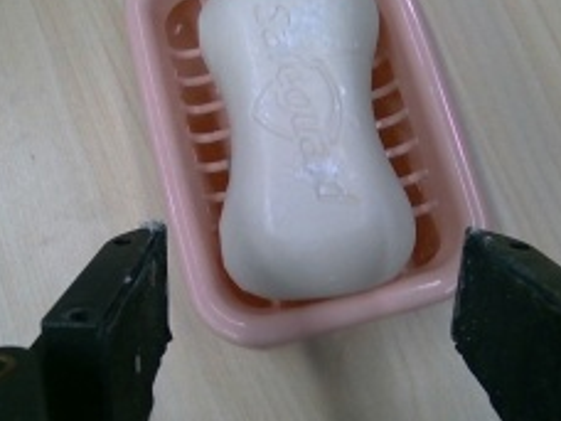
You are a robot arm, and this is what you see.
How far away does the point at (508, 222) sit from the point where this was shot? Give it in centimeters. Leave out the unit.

17.9

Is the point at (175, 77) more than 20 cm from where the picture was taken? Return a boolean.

False

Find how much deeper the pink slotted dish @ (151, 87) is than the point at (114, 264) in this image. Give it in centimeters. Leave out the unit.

7.1

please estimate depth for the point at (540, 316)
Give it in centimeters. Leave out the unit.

7.6

